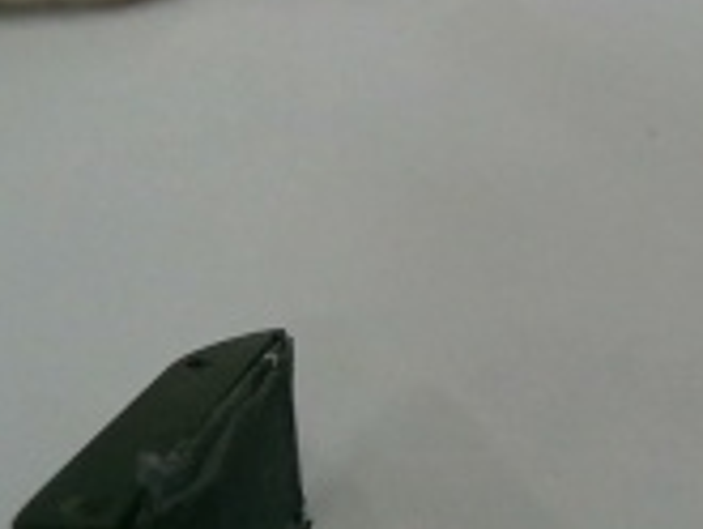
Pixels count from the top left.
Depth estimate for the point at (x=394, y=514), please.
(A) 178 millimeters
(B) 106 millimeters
(B)
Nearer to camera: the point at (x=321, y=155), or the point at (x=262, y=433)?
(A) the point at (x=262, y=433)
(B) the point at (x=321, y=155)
(A)
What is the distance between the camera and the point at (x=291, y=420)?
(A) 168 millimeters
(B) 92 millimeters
(B)
